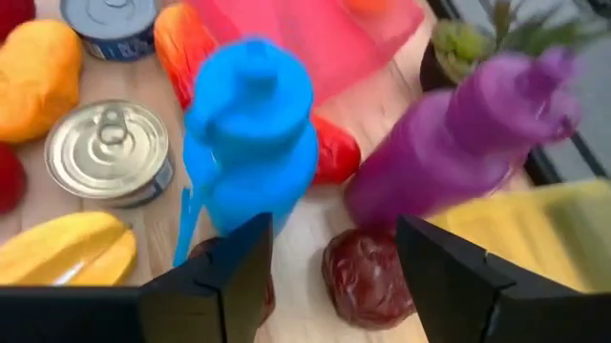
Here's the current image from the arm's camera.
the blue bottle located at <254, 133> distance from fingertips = 44 millimeters.
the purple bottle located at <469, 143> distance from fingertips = 100 millimeters.
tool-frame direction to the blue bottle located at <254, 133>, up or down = Up.
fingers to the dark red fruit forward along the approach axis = 84 millimeters.
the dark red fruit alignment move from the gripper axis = Right 32 millimeters, then down 86 millimeters.
